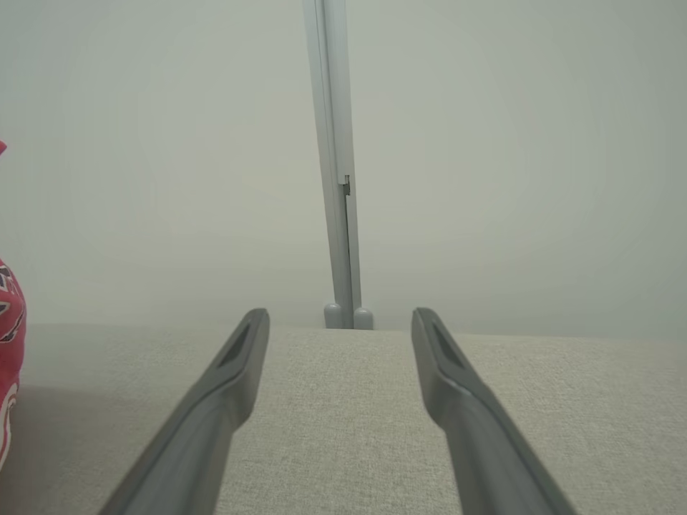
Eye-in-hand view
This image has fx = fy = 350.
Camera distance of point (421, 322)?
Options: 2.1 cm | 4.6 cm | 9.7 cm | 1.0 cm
9.7 cm
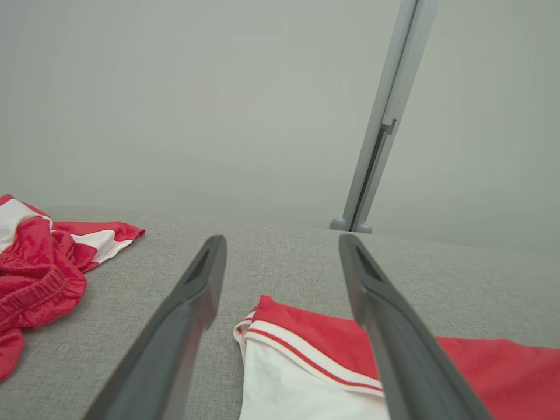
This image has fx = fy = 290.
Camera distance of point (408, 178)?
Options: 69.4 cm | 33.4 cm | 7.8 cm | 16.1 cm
69.4 cm
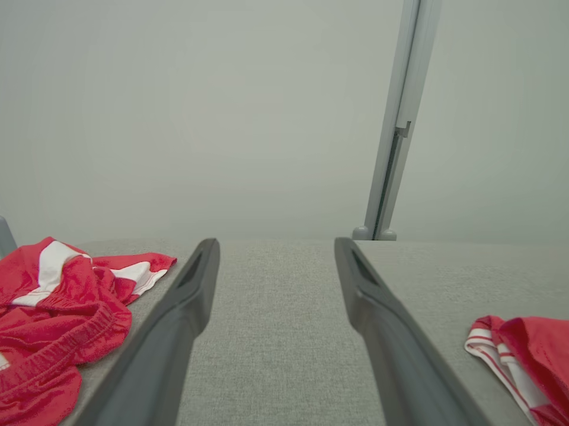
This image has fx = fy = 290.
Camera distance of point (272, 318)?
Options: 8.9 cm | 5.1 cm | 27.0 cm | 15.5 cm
27.0 cm
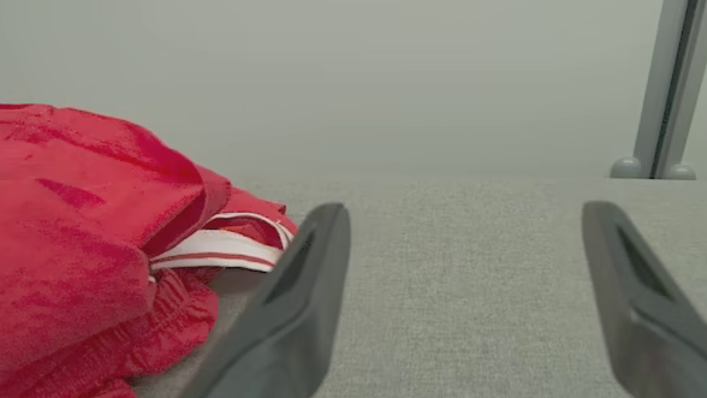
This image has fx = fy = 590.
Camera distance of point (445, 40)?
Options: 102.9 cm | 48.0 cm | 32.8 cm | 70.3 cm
70.3 cm
